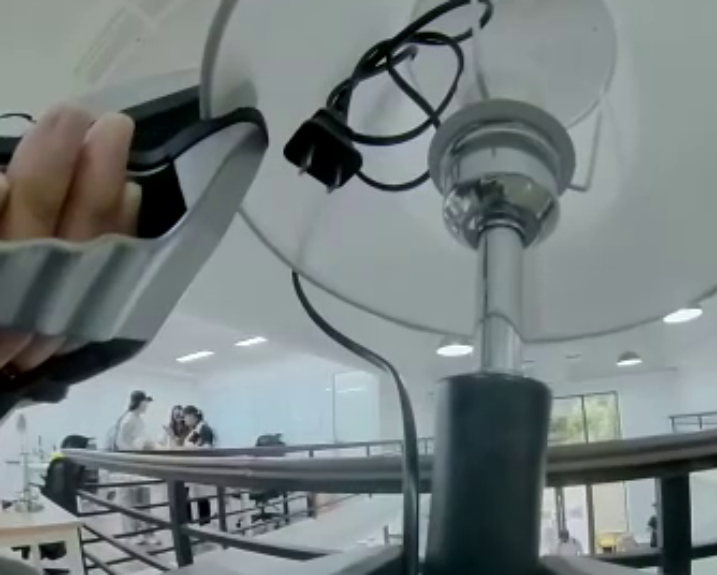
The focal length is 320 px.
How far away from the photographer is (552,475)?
457 millimetres

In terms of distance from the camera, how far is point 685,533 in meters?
0.248

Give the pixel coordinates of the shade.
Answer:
(649,114)

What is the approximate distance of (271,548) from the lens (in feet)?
2.530

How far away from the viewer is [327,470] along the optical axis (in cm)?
72.1
